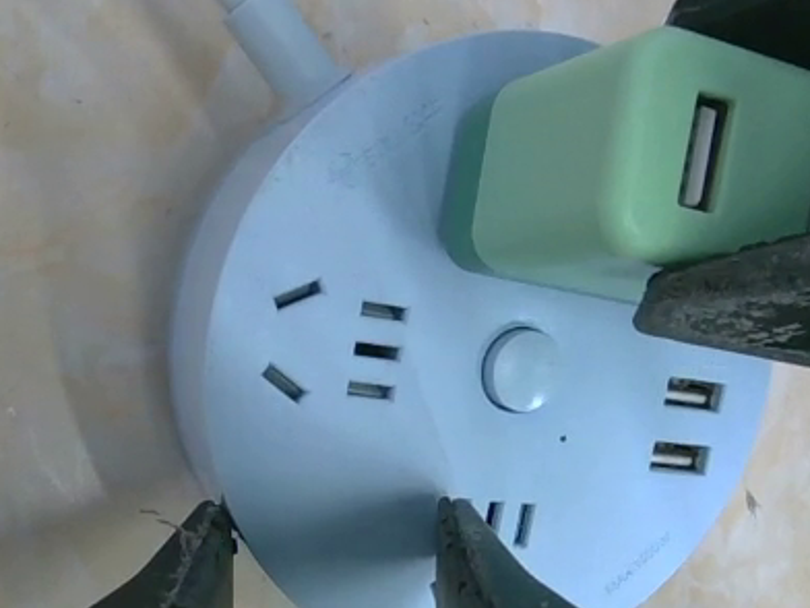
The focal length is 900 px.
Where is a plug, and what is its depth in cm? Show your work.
Pixel: (600, 166)
Opposite edges: (630, 39), (703, 256)
Apparent span = sqrt((703 - 630)^2 + (256 - 39)^2) = 229 px
Physical span ≈ 2.4 cm
Depth = focal length * physical span / apparent span = 900 * 2.4 / 229 = 9.4 cm
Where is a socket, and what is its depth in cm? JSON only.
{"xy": [372, 447], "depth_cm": 14.3}
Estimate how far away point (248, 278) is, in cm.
13.2
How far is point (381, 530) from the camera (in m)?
0.145
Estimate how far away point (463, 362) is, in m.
0.147
